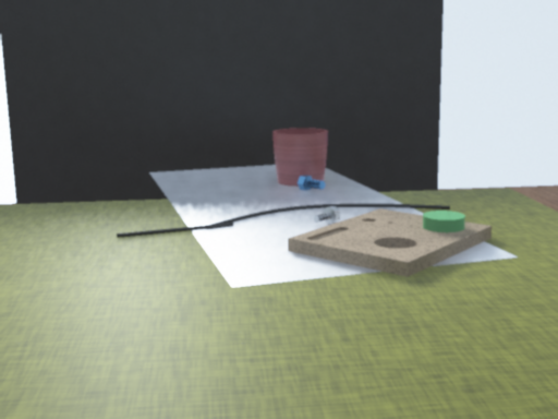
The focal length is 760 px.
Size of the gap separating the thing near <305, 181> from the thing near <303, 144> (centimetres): 1 centimetre
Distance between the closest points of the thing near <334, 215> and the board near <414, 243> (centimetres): 2 centimetres
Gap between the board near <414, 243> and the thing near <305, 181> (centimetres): 17 centimetres
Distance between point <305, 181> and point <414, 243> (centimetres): 32 centimetres
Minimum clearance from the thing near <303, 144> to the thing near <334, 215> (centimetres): 21 centimetres
